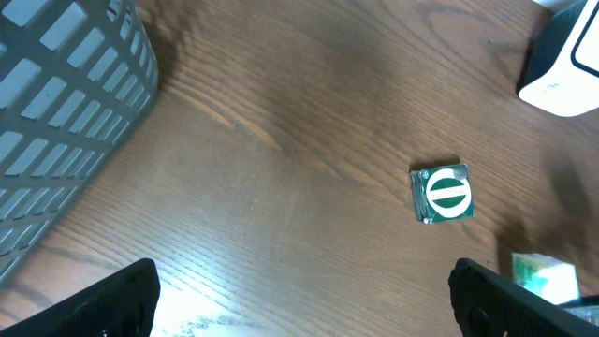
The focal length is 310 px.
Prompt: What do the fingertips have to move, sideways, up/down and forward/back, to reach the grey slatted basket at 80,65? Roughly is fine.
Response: That's 13 cm left, 5 cm up and 11 cm forward.

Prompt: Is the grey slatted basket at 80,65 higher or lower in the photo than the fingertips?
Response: The grey slatted basket at 80,65 is higher in the photo.

